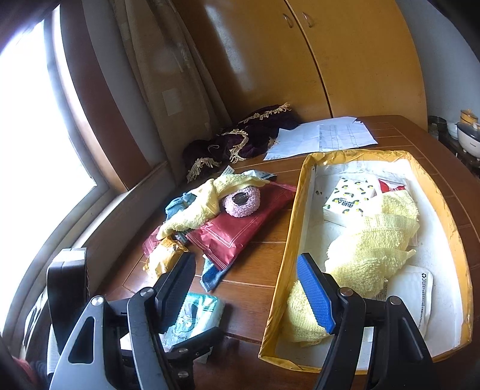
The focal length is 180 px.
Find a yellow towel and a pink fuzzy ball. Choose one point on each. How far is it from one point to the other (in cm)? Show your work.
Yellow towel: at (204, 209), depth ≈ 27.6 cm
Pink fuzzy ball: at (240, 203), depth ≈ 25.5 cm
Offset across the image ≈ 5.7 cm
Depth offset = 27.6 - 25.5 = 2.1 cm
Straight-line distance = sqrt(offset across the image^2 + depth offset^2) = sqrt(5.7^2 + 2.1^2) = 6.1 cm
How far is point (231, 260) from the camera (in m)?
0.222
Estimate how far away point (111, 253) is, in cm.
35.2
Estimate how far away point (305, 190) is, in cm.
23.6
